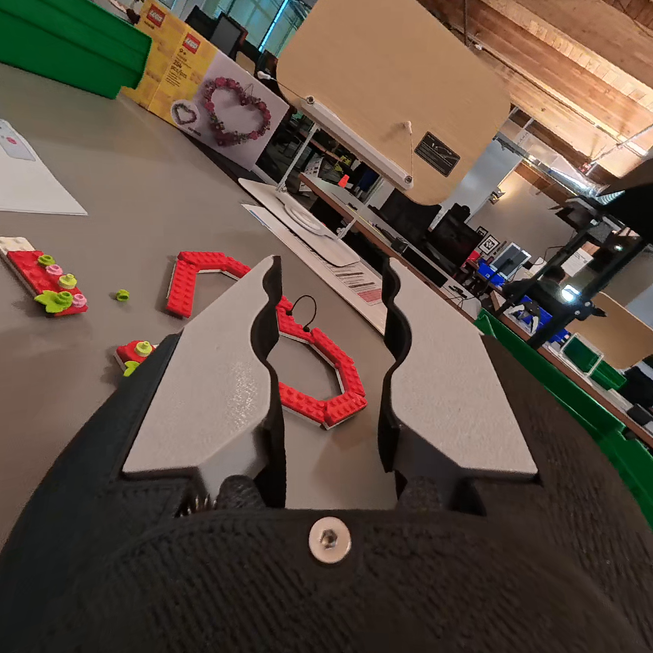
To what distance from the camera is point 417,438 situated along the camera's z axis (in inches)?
2.76

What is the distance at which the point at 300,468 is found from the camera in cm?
21.9

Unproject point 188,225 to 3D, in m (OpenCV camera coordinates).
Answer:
(-0.139, -0.104, 0.353)

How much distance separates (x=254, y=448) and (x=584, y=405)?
49.4cm

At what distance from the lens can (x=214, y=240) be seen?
1.194 feet

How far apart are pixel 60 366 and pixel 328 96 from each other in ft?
1.723

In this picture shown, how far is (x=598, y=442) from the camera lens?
17.12 inches

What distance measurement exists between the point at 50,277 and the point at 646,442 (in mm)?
2237

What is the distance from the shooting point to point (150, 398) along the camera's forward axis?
0.259 ft

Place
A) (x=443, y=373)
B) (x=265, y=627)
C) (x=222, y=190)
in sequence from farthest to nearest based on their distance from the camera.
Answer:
(x=222, y=190), (x=443, y=373), (x=265, y=627)

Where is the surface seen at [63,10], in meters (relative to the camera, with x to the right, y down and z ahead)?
(-0.283, -0.340, 0.357)

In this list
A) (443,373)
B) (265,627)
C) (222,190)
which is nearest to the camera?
(265,627)

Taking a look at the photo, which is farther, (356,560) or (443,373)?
(443,373)

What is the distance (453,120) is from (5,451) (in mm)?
640

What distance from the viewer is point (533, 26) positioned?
421.4cm

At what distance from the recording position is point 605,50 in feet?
10.797

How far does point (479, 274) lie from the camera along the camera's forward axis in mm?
3898

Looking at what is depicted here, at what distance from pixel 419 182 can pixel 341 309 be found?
0.922 feet

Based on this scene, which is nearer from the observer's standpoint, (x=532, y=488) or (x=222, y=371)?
(x=532, y=488)

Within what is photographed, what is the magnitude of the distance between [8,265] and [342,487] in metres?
0.226

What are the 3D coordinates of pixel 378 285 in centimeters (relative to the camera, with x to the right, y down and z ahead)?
(9.0, -7.4, 61.6)

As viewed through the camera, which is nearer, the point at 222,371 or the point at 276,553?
the point at 276,553

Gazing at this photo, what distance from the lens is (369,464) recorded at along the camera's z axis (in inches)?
10.21
